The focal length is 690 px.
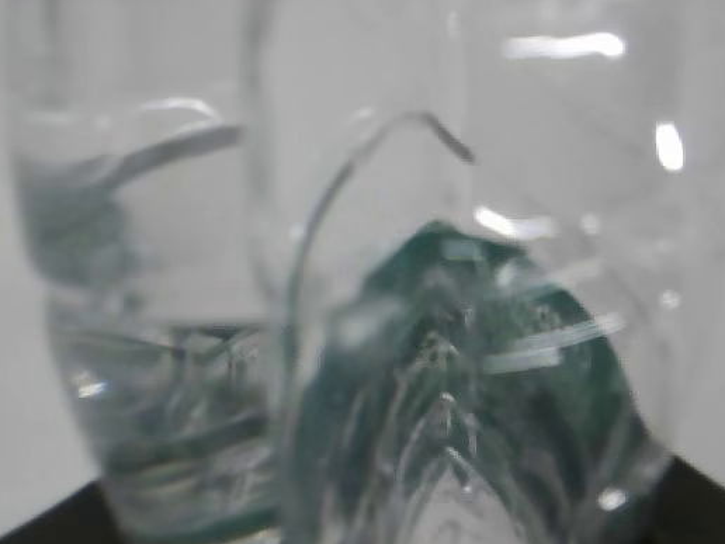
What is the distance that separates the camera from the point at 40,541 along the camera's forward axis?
0.069 meters

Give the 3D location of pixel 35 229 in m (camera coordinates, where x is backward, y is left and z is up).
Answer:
(-0.273, 0.125, 0.017)

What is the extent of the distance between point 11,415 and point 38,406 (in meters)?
0.015

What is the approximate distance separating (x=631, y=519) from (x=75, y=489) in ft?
0.991

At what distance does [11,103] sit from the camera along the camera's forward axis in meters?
0.264

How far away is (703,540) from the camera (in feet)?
0.216

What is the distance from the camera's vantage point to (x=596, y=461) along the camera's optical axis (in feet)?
0.278

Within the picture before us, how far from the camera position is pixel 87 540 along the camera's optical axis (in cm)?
6.9

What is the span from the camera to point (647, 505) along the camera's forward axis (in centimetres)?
7.4

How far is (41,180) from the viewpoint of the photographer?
0.274m

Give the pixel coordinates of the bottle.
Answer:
(408, 340)

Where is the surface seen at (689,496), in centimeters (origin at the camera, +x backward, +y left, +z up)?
(-7.5, -3.5, -2.4)

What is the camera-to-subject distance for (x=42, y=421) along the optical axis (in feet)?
0.977
